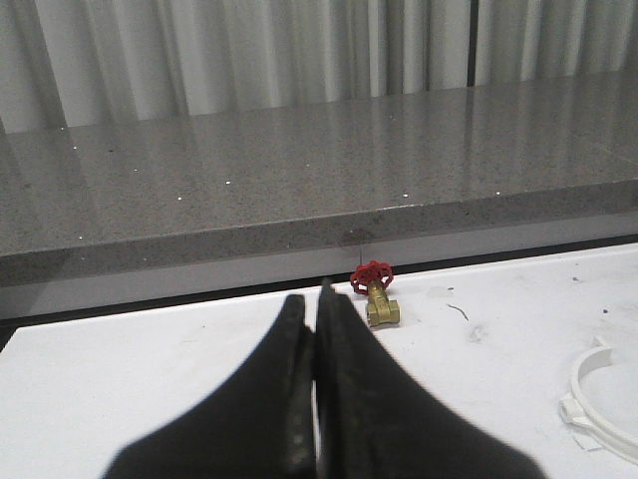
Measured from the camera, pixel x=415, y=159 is 74.3 cm away.
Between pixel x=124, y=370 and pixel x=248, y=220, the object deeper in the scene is pixel x=248, y=220.
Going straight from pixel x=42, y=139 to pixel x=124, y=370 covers 72.9 cm.
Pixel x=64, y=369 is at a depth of 51.1 cm.
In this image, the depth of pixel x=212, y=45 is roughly 110.0 cm.
